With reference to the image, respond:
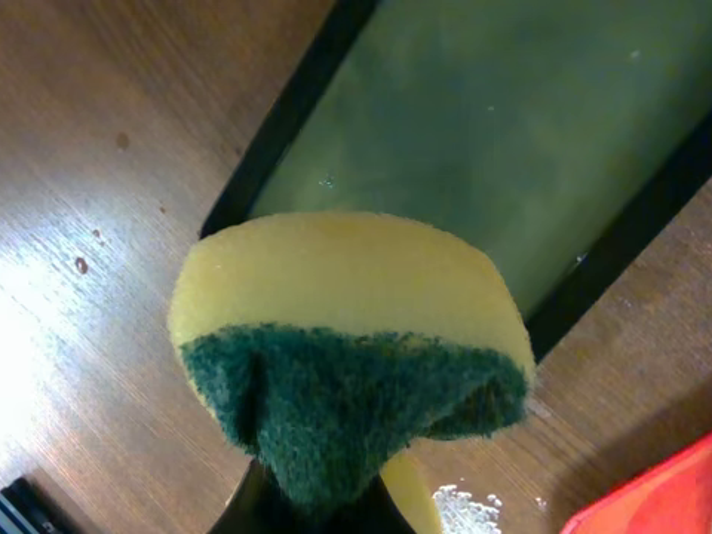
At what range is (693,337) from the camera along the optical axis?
0.273 meters

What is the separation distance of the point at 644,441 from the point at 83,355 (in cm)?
37.3

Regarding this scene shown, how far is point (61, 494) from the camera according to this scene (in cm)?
36.9

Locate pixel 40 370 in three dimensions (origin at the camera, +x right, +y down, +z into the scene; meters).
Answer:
(-0.244, 0.080, 0.352)

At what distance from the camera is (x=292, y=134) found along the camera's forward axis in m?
0.284

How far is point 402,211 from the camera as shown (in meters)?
0.284

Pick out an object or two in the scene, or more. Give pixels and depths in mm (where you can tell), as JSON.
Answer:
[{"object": "dark green tray", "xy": [539, 134], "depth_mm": 266}, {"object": "yellow-and-green sponge", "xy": [346, 349]}]

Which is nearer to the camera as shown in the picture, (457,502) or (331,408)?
(331,408)

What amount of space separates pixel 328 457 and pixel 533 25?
26.3 centimetres

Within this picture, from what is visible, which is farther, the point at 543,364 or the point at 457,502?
the point at 457,502

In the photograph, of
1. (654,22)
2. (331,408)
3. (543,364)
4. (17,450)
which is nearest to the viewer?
(331,408)

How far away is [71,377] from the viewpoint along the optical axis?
348mm

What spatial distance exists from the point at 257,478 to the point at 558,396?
264 mm

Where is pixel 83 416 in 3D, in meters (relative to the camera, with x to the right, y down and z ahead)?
(-0.209, 0.115, 0.352)

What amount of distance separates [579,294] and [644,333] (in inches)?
2.23

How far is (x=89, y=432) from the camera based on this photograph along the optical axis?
1.161 ft

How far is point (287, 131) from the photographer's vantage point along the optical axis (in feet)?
0.917

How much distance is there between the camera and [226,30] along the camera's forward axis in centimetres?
28.6
